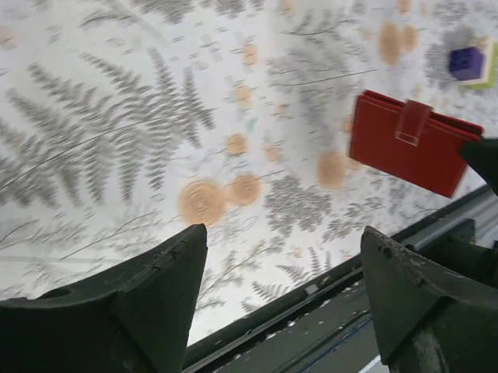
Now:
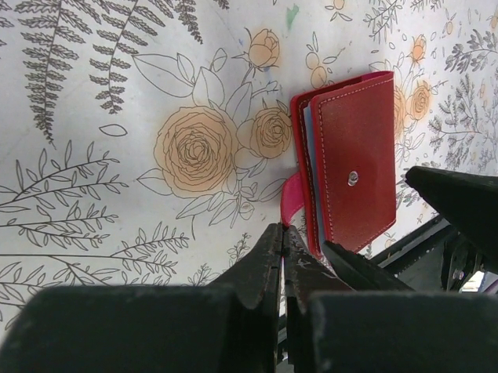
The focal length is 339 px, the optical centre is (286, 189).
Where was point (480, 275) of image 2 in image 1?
hidden
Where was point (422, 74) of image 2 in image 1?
hidden
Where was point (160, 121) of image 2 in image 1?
[180, 190]
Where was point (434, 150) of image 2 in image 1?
[376, 188]
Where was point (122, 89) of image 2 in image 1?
[162, 177]
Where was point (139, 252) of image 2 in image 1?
hidden
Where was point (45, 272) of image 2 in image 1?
hidden
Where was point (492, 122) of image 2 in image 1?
hidden
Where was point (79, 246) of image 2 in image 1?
hidden
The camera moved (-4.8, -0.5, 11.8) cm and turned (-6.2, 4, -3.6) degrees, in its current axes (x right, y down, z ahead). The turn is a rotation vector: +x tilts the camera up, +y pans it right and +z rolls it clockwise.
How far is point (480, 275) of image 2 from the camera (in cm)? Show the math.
Match in image 1: hidden, so can't triangulate
Estimated depth ~ 42.3 cm
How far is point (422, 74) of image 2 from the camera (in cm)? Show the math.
Match in image 1: hidden, so can't triangulate
Estimated depth ~ 25.2 cm
